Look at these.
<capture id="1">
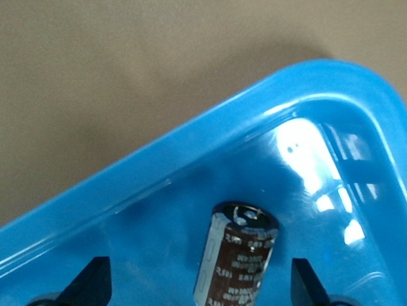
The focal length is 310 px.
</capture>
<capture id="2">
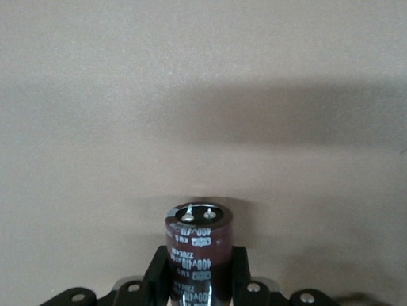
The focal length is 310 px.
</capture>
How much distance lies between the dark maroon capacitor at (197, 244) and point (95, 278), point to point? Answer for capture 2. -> 3.6 inches
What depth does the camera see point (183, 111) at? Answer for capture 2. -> 6.1 inches
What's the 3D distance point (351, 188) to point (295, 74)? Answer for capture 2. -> 2.5 inches
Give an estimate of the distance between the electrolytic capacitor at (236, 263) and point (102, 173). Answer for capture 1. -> 2.5 inches
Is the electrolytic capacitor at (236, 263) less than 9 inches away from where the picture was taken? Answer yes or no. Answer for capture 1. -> Yes
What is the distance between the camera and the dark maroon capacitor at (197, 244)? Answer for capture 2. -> 4.9 inches
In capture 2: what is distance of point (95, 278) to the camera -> 7.2 inches
